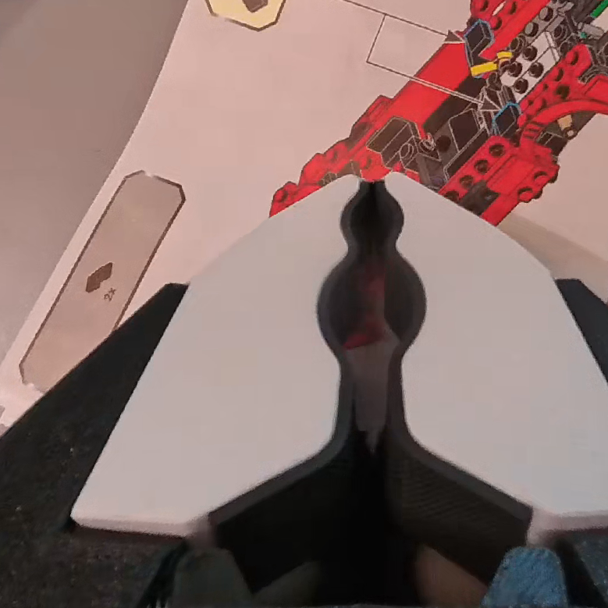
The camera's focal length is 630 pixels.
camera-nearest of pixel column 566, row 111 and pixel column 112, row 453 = pixel column 112, row 453
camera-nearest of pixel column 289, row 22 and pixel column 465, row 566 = pixel column 465, row 566
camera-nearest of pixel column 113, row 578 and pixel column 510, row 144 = pixel column 113, row 578
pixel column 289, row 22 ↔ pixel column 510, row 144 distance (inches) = 2.6
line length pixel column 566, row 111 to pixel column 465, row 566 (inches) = 4.4
